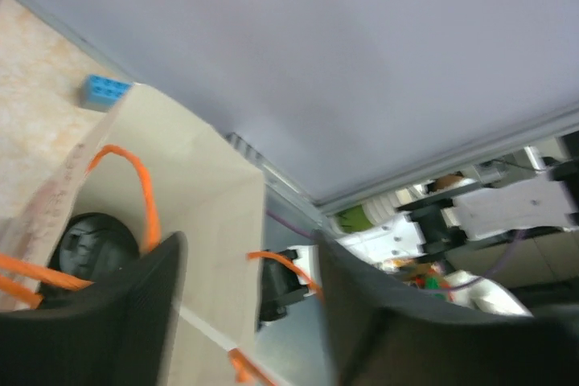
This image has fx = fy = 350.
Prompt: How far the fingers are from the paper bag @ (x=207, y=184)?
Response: approx. 14.7 centimeters

